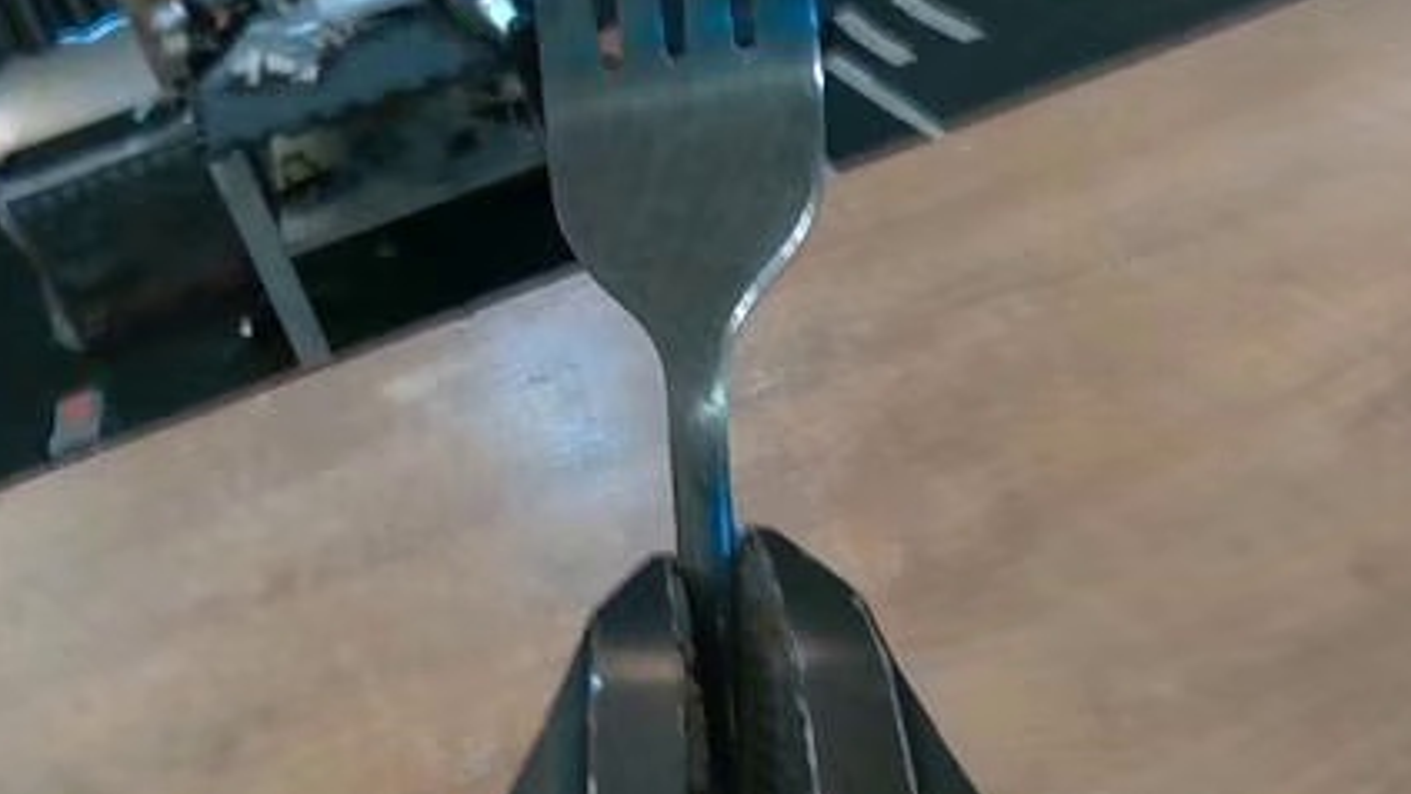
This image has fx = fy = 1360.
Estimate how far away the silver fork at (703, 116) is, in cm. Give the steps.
Actual size ≈ 2.4 cm
Edges: (549, 130), (822, 107)
Apparent size = √((822 - 549)² + (130 - 107)²) = 274 px
Depth = focal length · actual size / apparent size = 1360 · 2.4 / 274 = 11.9 cm
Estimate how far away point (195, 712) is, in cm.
36.5
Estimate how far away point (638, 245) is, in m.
0.119
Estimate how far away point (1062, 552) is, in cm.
32.5
